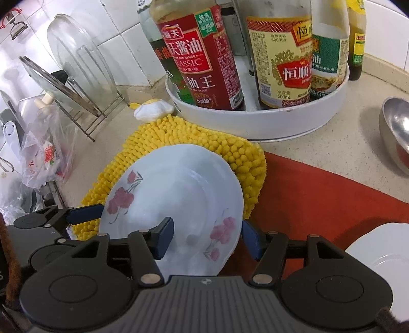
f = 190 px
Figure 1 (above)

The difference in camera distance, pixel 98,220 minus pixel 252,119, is 3.7 centimeters.
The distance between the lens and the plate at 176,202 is 16.3 centimeters.
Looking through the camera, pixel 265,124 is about 17.9 centimeters away.
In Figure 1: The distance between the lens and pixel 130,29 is 24.7 centimeters.
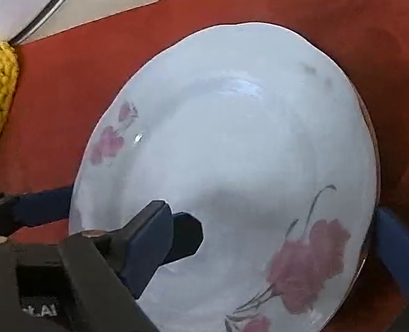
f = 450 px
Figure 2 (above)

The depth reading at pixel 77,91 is 31.7 centimeters.
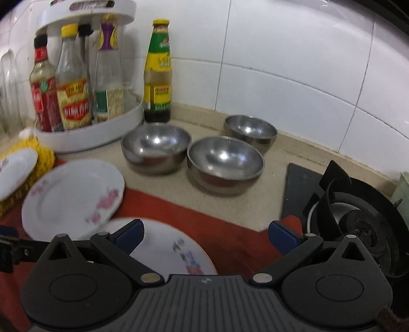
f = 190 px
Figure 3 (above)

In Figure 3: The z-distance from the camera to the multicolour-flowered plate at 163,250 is 17.6 centimeters.
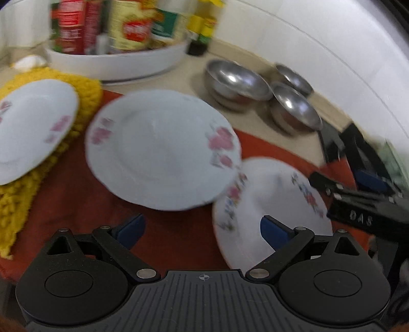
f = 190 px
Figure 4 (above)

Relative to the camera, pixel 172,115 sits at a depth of 22.0 centimeters.
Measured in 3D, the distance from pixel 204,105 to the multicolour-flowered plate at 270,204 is 14.7 centimeters.
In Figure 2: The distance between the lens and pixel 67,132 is 30.8 centimeters.
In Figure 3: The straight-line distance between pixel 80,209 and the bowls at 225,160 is 22.0 centimeters.
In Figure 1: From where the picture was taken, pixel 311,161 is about 18.4 centimeters away.
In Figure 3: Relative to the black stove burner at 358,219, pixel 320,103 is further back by 11.4 centimeters.
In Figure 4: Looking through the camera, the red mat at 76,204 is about 13.7 centimeters away.
